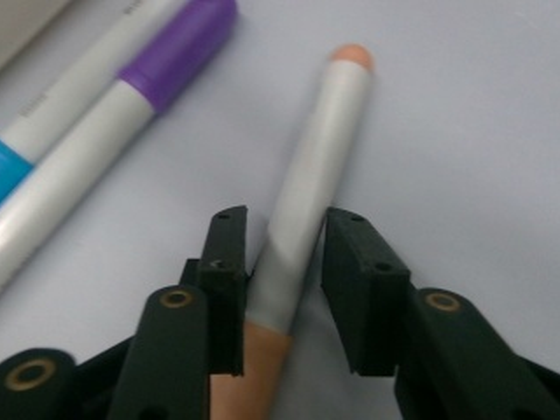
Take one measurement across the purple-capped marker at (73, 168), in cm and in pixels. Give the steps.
Physical size ≈ 1.5 cm
Edge pixels: (52, 149), (91, 184)
Size in the image = √((91 − 52)² + (184 − 149)²) = 52 px
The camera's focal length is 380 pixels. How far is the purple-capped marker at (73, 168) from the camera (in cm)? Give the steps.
Depth = focal length × physical size / size in the image = 380 × 1.5 / 52 = 11.0 cm
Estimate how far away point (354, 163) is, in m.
0.12
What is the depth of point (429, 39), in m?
0.13
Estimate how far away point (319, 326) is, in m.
0.11
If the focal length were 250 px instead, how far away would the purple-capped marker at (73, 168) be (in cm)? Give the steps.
Depth = focal length × physical size / size in the image = 250 × 1.5 / 52 = 7.2 cm
